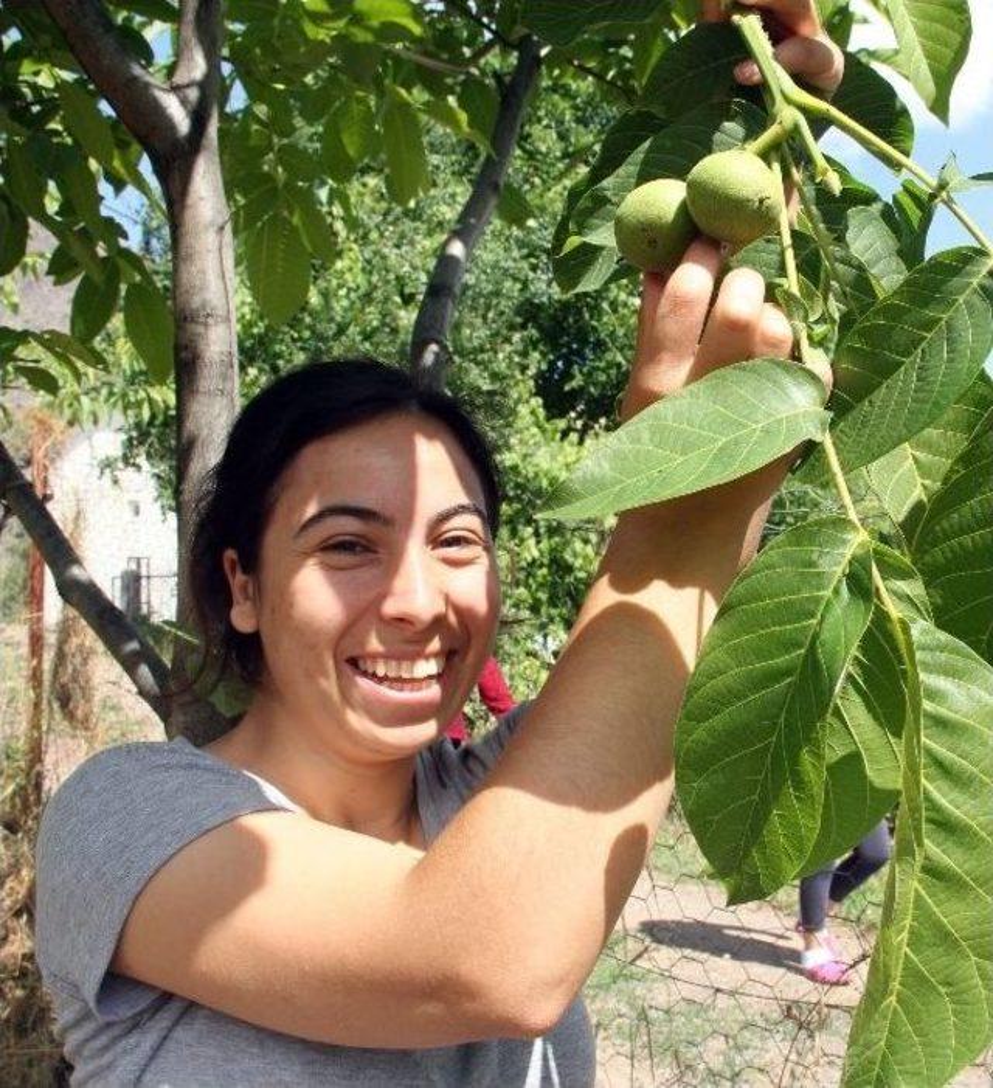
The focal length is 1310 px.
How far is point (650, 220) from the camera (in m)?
0.938
